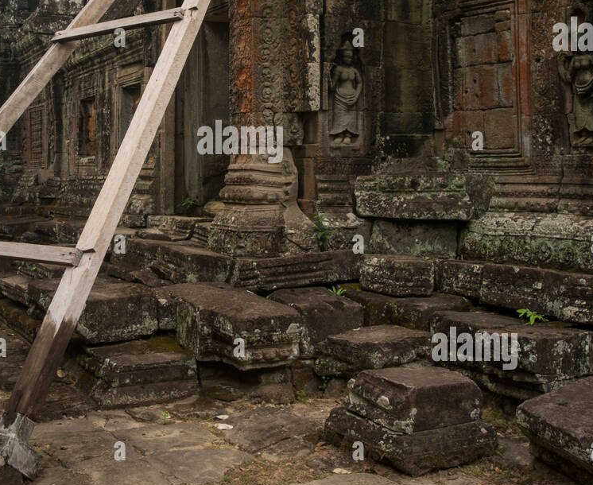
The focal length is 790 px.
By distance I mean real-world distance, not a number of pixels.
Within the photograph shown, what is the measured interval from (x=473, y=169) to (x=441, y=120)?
57cm

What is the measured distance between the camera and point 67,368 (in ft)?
19.0

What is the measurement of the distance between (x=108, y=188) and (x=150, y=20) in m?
1.58

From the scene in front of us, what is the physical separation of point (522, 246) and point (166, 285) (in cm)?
281

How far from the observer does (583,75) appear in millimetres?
5581

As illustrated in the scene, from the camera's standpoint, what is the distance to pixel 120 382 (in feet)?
17.1

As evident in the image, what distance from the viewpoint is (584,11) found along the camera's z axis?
5577 mm

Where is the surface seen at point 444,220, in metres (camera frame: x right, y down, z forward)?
(1.19, -0.18, 6.44)

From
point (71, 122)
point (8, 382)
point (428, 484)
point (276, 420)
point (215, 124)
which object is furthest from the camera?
point (71, 122)

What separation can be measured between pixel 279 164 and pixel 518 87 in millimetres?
2045

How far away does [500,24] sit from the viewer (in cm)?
625

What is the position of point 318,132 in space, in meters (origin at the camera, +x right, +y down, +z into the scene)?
(0.19, -0.96, 6.79)

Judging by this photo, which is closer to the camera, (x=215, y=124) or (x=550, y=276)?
(x=550, y=276)

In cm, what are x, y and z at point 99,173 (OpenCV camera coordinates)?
(-321, -112, 1258)

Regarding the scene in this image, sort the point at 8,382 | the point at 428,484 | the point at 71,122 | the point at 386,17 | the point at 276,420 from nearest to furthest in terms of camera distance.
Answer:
the point at 428,484 → the point at 276,420 → the point at 8,382 → the point at 386,17 → the point at 71,122

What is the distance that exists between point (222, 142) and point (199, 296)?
2476mm

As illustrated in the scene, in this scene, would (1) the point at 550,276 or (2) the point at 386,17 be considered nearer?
(1) the point at 550,276

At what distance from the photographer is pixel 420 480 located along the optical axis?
3.98 m

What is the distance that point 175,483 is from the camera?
3.90 m

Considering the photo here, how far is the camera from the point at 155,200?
880cm

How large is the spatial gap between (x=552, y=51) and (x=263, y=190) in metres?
2.48

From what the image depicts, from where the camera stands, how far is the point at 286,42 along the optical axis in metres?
6.72

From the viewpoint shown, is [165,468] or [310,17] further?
[310,17]
